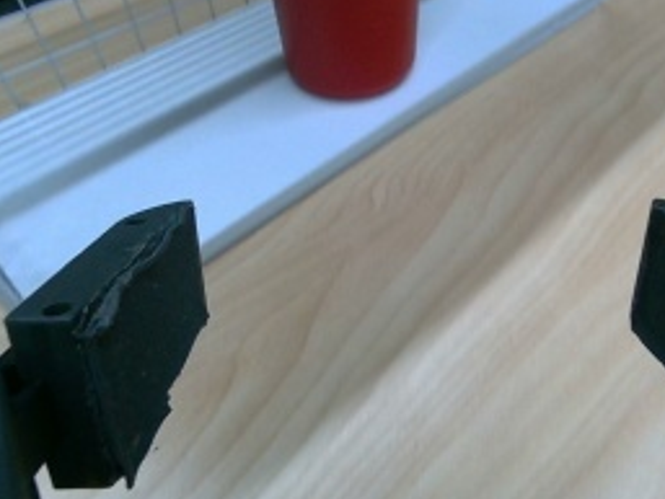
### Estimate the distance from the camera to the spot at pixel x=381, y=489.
It's about 18.6 centimeters away.

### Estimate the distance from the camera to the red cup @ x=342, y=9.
It's about 26.2 centimeters away.

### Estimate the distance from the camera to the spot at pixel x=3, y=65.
It's about 36.5 centimeters away.

